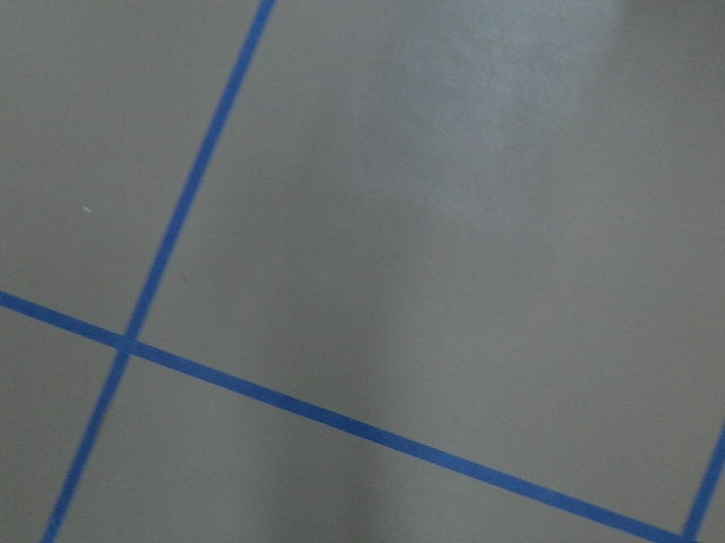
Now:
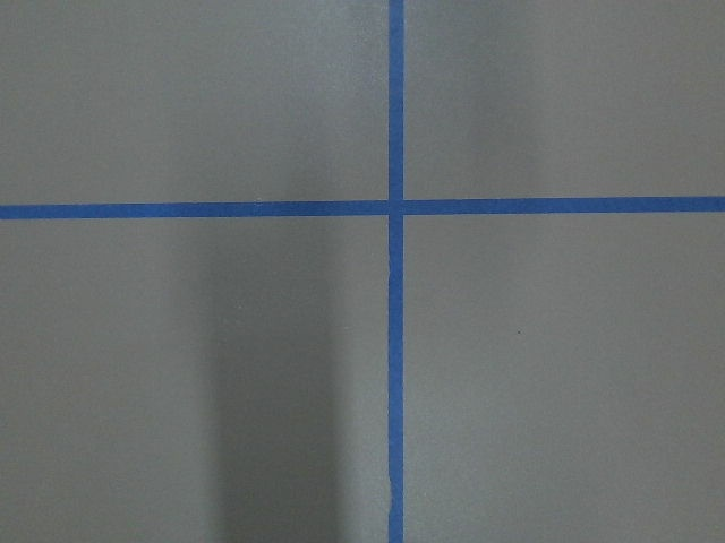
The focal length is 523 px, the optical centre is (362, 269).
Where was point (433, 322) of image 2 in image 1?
out of view
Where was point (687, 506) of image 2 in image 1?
out of view
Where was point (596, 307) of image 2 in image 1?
out of view
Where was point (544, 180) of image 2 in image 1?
out of view
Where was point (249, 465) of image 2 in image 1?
out of view
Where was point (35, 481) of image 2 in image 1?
out of view
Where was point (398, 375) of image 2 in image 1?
out of view
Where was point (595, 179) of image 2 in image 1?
out of view
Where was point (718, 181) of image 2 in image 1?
out of view
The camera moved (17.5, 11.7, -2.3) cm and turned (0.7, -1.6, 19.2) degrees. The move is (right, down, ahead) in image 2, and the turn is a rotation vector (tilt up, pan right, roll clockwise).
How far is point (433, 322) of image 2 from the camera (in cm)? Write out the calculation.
In image 1: out of view, so can't triangulate
Depth ≈ 35.3 cm
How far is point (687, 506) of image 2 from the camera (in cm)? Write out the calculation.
In image 1: out of view, so can't triangulate
Depth ≈ 34.3 cm
